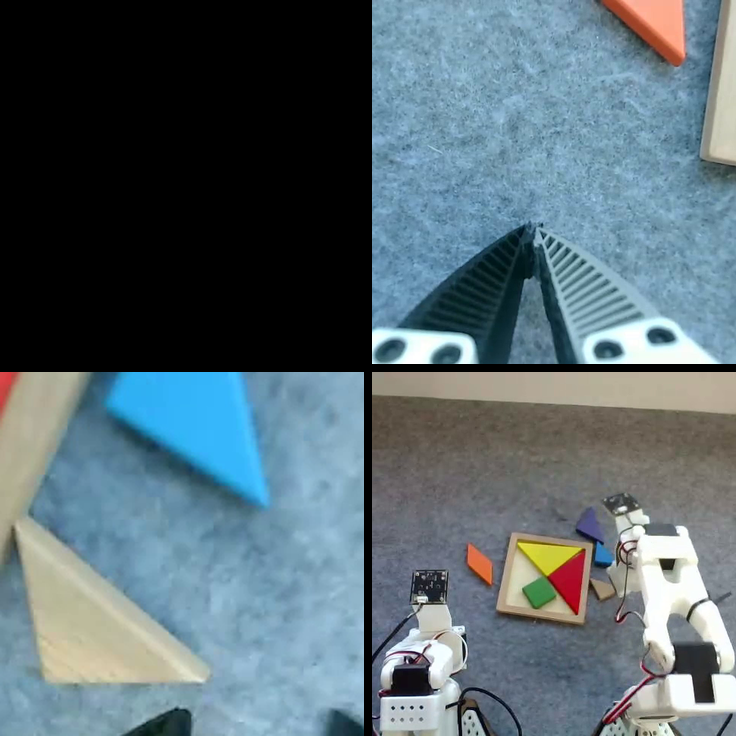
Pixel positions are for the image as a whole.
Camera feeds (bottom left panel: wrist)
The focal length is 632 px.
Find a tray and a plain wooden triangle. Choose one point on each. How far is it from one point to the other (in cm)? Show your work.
Tray: at (10, 483), depth ≈ 11.6 cm
Plain wooden triangle: at (95, 625), depth ≈ 12.7 cm
Difference across the image ≈ 2.9 cm
Depth difference = 12.7 − 11.6 = 1.1 cm
Straight-line distance = √(difference across the image² + depth difference²) = √(2.9² + 1.1²) = 3.1 cm
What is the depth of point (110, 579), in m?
0.132
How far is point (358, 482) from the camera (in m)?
0.124
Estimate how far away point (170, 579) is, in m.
0.132
